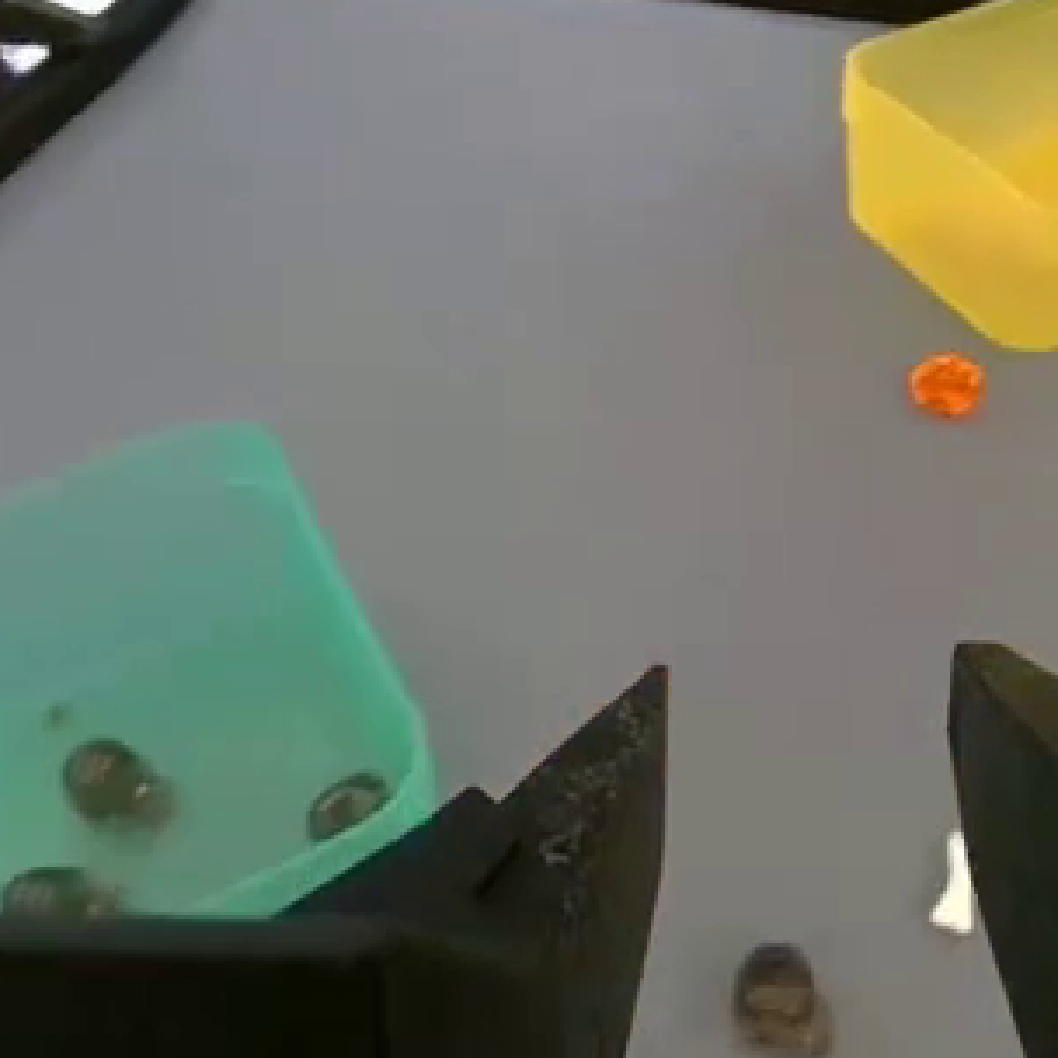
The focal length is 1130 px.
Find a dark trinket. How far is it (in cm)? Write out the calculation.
Position in the image: (774, 990)
Opposite edges: (736, 1002), (823, 1002)
Size in pixels = 823 - 736 = 87 px
Real size ≈ 1.9 cm
Distance from the camera = focal length × real size / size in pixels = 1130 × 1.9 / 87 = 24.7 cm
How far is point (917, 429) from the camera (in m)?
0.380
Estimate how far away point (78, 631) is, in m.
0.303
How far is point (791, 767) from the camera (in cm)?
29.8
